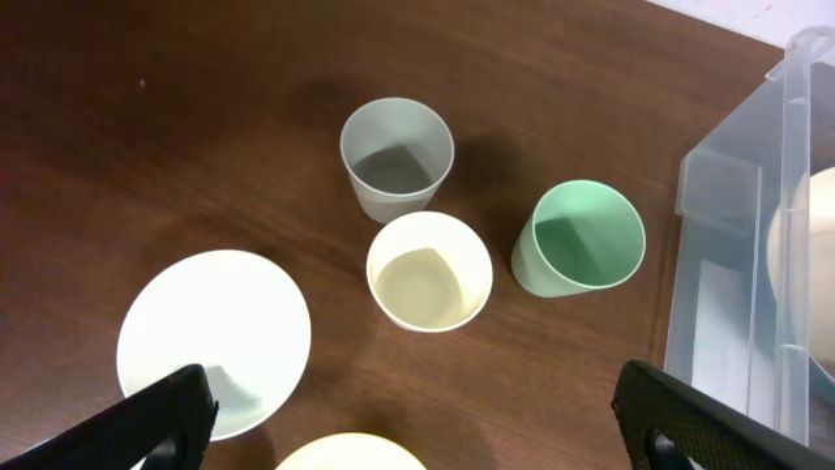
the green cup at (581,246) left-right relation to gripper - Right.
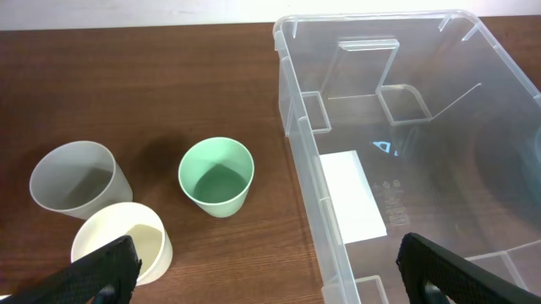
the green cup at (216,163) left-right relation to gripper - Left.
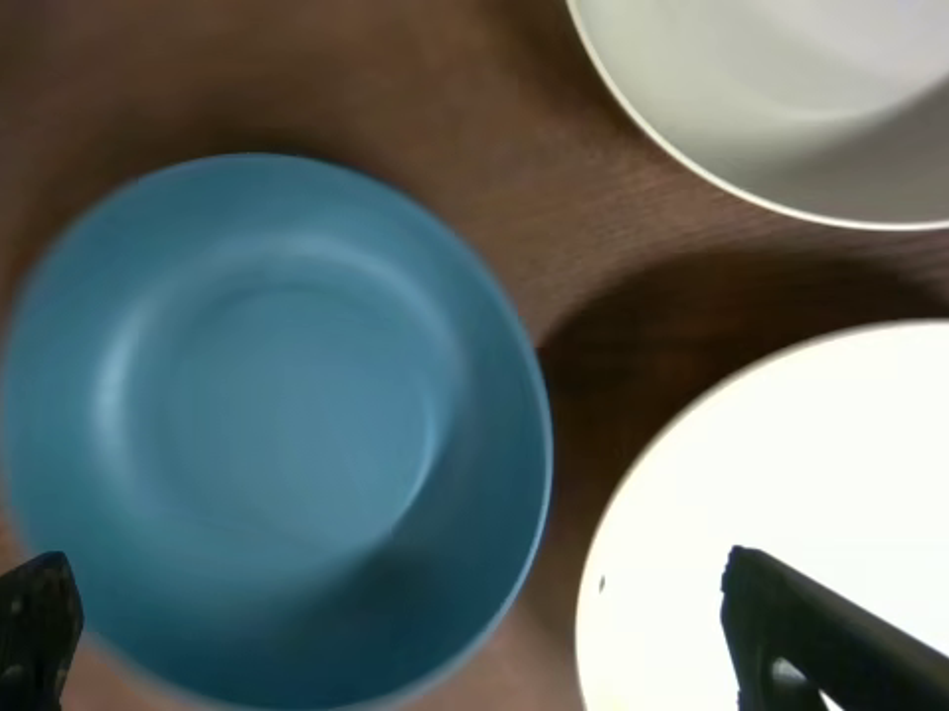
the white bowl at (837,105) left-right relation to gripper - Right.
